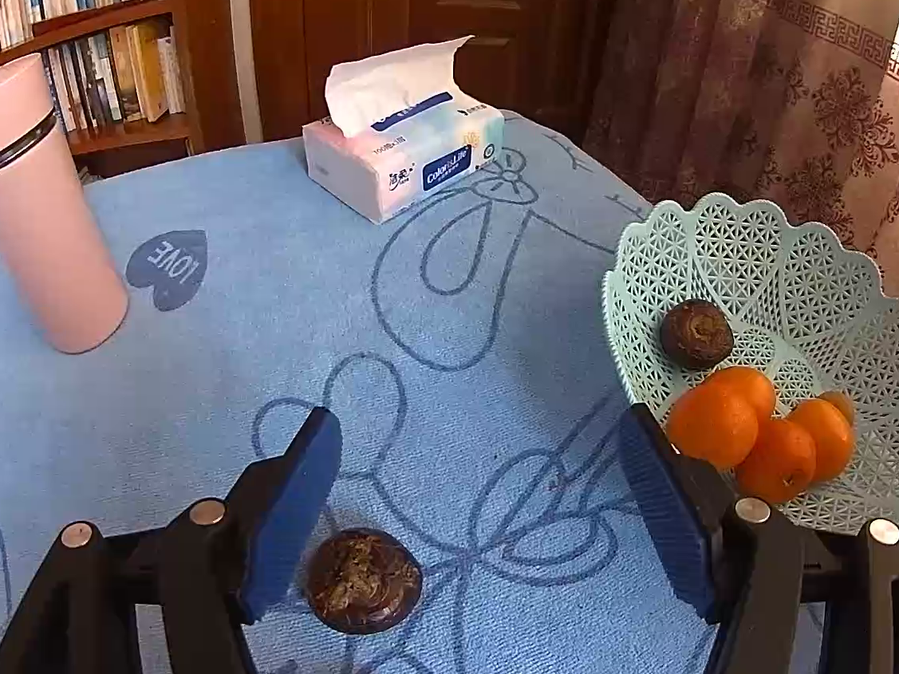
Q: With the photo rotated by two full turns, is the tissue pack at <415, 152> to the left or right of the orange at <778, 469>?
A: left
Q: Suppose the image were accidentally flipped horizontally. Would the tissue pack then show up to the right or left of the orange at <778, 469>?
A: right
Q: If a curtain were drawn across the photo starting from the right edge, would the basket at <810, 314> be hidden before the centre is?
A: yes
